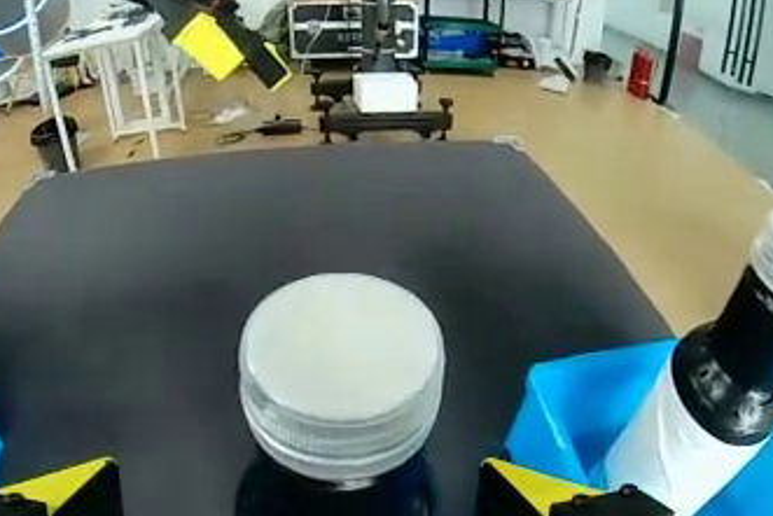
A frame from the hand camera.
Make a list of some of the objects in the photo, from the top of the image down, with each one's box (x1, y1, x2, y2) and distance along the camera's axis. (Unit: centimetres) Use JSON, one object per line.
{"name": "red fire extinguisher", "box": [626, 47, 656, 98], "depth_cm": 321.2}
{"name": "black trash can", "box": [584, 51, 614, 84], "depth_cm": 341.1}
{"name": "black trash can", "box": [30, 114, 82, 173], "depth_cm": 214.5}

